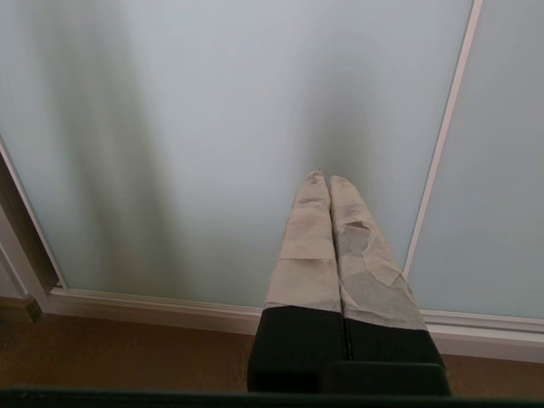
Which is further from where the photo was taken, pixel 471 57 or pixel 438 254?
pixel 438 254

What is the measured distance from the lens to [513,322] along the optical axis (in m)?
0.806

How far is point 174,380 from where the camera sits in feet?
2.811

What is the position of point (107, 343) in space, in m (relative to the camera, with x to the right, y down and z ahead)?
(-0.417, 0.357, 0.950)

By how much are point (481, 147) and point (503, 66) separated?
0.434 feet

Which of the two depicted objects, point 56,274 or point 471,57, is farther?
point 56,274

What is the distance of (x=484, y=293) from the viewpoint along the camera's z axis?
77.6cm

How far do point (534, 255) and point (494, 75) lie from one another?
0.398 metres

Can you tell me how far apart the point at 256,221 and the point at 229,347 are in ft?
1.234

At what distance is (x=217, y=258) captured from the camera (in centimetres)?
83.2

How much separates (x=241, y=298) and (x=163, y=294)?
203 mm

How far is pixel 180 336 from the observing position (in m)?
0.957

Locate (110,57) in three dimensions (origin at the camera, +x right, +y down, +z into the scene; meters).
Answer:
(-0.259, -0.235, 0.601)

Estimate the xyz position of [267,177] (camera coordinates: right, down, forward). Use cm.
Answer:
(-0.7, -4.9, 68.7)

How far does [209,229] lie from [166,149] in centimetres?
19.2

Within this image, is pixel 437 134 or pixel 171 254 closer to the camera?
pixel 437 134

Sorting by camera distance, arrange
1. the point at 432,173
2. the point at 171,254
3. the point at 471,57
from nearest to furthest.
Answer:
the point at 471,57, the point at 432,173, the point at 171,254

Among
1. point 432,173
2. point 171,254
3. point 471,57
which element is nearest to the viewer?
point 471,57

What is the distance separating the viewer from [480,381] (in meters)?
0.825

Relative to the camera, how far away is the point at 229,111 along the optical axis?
621 mm

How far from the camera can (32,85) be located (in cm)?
65.2

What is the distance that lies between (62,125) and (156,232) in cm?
27.4

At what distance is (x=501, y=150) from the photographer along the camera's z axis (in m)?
0.587
